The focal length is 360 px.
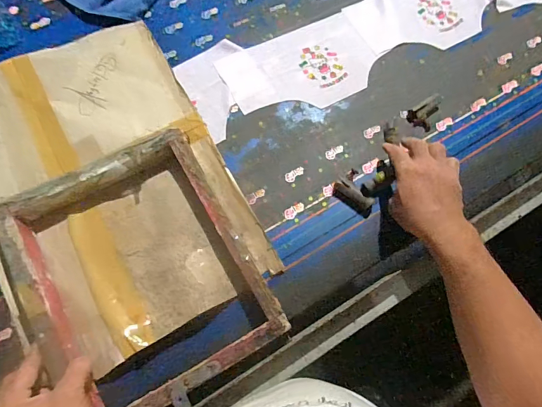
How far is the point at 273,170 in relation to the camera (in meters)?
0.561

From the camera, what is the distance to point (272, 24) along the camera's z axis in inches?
26.21

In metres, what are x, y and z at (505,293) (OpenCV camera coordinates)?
(0.261, 0.100, 0.376)

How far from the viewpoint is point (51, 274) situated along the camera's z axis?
0.501 metres

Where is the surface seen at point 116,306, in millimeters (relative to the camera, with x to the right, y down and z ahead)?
(-200, 135, 481)

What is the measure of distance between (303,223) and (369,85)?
0.281 meters

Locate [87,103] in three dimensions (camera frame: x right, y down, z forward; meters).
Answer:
(-0.292, -0.160, 0.596)

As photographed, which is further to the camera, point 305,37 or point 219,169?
point 305,37

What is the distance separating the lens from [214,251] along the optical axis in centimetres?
52.0

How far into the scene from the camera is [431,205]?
43.5 cm

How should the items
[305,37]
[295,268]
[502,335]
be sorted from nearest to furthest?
[502,335]
[295,268]
[305,37]

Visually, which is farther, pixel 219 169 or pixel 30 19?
pixel 30 19

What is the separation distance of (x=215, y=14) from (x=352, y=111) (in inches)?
12.49

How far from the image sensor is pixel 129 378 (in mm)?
467

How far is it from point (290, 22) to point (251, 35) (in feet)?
0.263

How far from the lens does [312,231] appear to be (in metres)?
0.527

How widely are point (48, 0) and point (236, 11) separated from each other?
1.141 ft

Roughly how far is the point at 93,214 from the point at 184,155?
159 mm

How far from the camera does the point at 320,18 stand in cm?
66.9

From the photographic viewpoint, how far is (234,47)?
0.642 metres

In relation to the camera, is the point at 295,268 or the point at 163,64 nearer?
the point at 295,268

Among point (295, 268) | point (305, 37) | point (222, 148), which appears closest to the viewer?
point (295, 268)

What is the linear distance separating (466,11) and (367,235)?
499 mm
